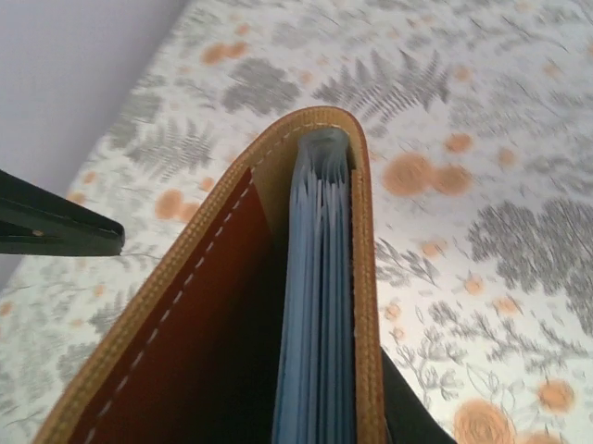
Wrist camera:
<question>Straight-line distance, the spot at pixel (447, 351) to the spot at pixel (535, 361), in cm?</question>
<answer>6</answer>
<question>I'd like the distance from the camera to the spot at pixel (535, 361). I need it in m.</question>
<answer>0.27</answer>
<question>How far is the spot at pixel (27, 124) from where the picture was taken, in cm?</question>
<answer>57</answer>
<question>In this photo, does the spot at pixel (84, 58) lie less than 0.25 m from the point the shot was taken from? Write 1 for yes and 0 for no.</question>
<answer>0</answer>
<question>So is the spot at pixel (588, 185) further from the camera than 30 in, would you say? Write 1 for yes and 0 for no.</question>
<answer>0</answer>
